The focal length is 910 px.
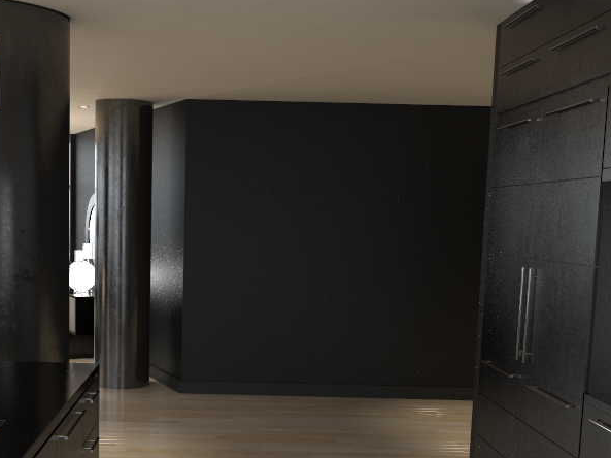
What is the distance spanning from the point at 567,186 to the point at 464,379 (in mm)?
5043

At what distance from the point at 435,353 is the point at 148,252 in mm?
2903

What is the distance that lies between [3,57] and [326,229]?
4.41m

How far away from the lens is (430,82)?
7279 mm

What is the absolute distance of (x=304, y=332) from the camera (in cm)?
858

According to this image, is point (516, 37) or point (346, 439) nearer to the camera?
point (516, 37)

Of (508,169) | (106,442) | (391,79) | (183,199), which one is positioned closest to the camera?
(508,169)

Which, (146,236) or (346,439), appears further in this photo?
(146,236)

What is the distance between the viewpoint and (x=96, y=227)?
28.4 ft

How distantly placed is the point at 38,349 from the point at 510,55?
9.46 feet

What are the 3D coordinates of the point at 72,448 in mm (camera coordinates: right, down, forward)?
(-788, 740, 2976)

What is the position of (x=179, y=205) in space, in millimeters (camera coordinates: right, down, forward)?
(-1184, -218, 8580)

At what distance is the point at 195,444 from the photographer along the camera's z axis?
657 centimetres

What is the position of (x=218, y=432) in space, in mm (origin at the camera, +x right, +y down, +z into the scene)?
(-670, 1585, 6962)

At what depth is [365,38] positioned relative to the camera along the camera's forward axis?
558cm

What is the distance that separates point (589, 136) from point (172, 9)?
2241mm

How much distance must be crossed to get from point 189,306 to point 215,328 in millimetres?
325

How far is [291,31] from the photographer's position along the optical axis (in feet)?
17.7

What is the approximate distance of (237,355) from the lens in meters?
8.53

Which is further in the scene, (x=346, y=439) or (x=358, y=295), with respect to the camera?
(x=358, y=295)

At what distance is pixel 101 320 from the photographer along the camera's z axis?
338 inches

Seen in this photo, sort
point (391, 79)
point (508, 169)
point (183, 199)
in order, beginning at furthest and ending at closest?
point (183, 199), point (391, 79), point (508, 169)

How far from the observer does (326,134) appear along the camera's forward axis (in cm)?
857
